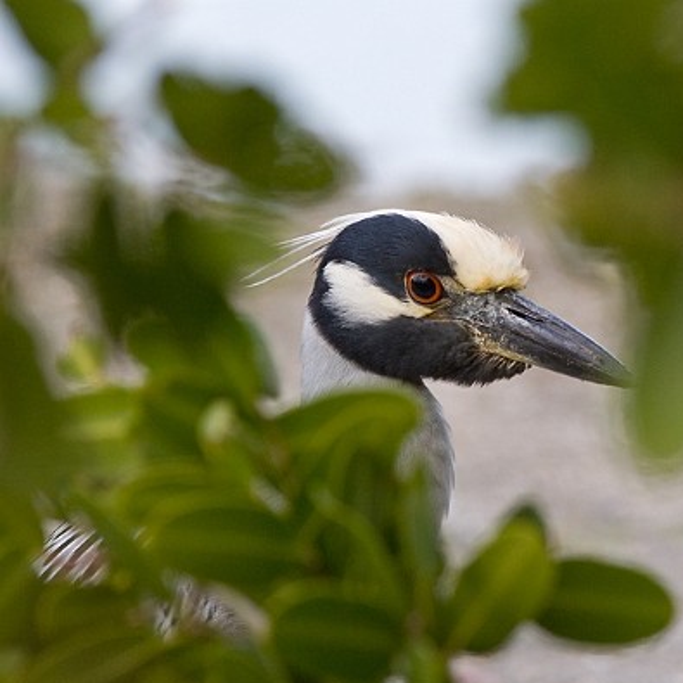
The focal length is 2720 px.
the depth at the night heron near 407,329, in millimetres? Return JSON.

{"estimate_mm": 1050}

